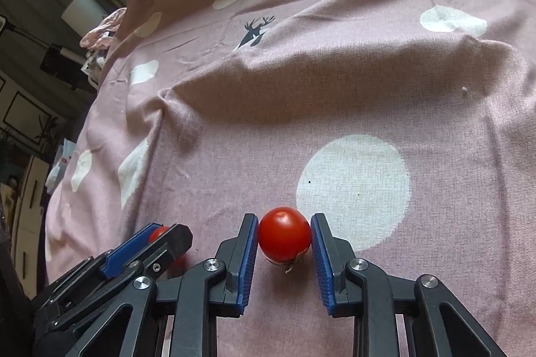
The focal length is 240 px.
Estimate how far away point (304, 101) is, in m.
0.160
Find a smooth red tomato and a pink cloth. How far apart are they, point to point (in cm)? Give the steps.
Smooth red tomato: at (284, 233), depth ≈ 11.2 cm
Pink cloth: at (385, 64), depth ≈ 13.1 cm
Offset in the image plane ≈ 11.4 cm
Depth offset = 13.1 - 11.2 = 1.9 cm
Total distance = √(offset in the image plane² + depth offset²) = √(11.4² + 1.9²) = 11.6 cm
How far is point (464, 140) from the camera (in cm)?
11.0
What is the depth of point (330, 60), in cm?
14.2
